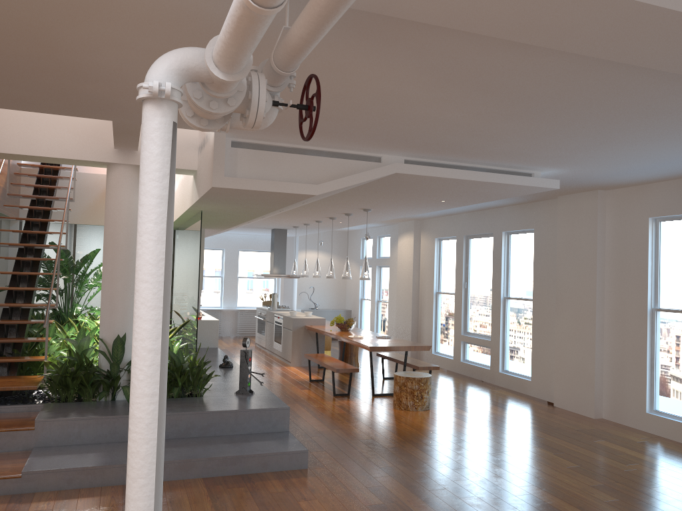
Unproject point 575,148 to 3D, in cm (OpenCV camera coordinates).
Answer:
(193, -89, 488)

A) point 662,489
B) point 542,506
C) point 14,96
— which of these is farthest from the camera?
point 662,489

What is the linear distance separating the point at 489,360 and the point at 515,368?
0.64 metres

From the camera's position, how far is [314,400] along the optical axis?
7442mm

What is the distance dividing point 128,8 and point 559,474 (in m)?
4.61

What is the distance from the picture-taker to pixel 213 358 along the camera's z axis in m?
8.30

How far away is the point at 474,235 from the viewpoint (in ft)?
32.1

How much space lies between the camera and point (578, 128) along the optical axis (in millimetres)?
4266

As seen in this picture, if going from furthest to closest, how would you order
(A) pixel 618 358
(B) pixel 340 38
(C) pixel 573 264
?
1. (C) pixel 573 264
2. (A) pixel 618 358
3. (B) pixel 340 38

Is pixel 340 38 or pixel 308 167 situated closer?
pixel 340 38

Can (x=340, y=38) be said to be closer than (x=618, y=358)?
Yes

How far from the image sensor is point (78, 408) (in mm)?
5118

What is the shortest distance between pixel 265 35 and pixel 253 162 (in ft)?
7.35

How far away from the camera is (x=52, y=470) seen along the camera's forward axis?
4.19 meters

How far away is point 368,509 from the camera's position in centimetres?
404

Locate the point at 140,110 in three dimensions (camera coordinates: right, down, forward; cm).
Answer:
(-141, -102, 413)

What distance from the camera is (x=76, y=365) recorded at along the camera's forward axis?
5.53 m

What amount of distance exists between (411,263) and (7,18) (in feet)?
30.6

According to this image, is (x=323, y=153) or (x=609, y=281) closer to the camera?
(x=323, y=153)

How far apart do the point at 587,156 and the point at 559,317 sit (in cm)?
296

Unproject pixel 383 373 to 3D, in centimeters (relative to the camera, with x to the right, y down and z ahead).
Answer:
(67, 184, 918)

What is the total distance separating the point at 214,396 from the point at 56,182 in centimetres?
447

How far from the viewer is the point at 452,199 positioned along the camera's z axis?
6917mm
